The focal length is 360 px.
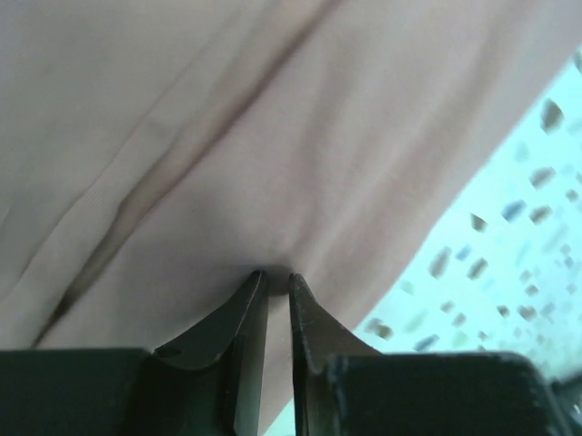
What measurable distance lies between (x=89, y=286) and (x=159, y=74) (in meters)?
0.075

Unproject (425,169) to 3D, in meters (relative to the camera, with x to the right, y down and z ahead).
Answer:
(0.059, -0.024, 0.164)

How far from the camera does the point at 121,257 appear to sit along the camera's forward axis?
122 millimetres

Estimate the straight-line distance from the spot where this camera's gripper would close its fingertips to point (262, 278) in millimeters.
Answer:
15

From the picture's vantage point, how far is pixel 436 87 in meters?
0.148

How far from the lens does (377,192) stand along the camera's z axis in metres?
0.158

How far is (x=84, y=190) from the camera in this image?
107 millimetres

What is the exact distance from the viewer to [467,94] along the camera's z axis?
0.157 meters

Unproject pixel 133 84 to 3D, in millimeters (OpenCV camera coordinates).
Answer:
(-47, -39, 101)

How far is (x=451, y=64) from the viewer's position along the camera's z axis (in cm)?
14.6

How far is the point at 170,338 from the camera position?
0.142m

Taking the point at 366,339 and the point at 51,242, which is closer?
the point at 51,242

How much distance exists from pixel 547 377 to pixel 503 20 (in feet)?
1.295

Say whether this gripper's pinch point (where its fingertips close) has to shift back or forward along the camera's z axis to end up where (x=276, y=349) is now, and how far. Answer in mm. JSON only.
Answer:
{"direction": "forward", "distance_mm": 20}

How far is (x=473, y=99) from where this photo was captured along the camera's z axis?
0.159m

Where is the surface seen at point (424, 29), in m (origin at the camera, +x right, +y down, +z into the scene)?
(0.049, -0.074, 0.135)

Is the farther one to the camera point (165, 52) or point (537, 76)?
point (537, 76)

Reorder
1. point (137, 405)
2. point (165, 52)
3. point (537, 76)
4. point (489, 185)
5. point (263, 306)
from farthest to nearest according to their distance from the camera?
point (489, 185)
point (537, 76)
point (263, 306)
point (165, 52)
point (137, 405)

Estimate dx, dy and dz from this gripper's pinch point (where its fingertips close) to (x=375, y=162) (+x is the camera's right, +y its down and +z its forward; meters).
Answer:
(0.041, -0.049, 0.000)

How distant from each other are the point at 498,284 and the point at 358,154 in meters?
0.174

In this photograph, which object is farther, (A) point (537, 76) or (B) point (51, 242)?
(A) point (537, 76)

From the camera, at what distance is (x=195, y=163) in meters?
0.119

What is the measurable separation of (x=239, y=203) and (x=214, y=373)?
84 mm

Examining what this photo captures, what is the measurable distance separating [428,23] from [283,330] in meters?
0.143

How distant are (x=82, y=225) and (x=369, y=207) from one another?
112 mm

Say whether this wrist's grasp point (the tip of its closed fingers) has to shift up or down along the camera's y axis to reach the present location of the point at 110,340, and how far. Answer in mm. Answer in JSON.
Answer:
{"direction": "down", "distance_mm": 20}

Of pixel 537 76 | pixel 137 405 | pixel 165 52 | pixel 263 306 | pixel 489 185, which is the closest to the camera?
pixel 137 405
